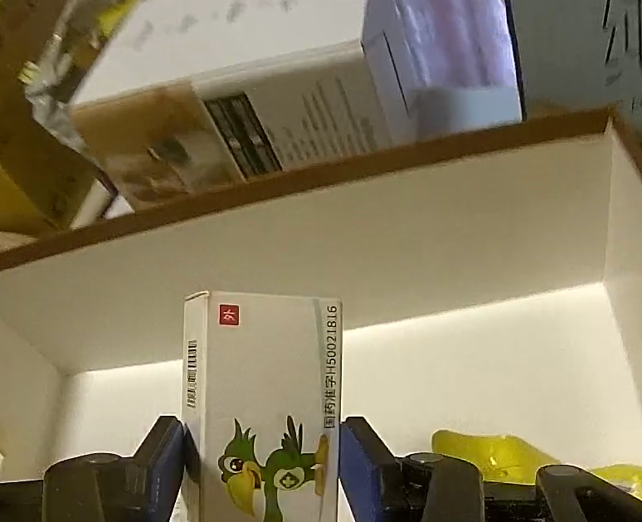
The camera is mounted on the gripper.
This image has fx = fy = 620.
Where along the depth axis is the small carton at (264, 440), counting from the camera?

Approx. 128 millimeters.

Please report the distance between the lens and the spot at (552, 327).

Approx. 304 millimeters.

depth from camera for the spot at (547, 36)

Approx. 247 millimeters.

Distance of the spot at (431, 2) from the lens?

Approx. 1257 millimeters.

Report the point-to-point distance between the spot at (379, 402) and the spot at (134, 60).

Approx. 242 millimeters.

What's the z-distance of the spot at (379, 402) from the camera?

Approx. 308 millimeters.

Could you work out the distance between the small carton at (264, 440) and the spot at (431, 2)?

Approx. 1305 millimeters.

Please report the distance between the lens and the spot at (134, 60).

Approx. 348 millimeters.

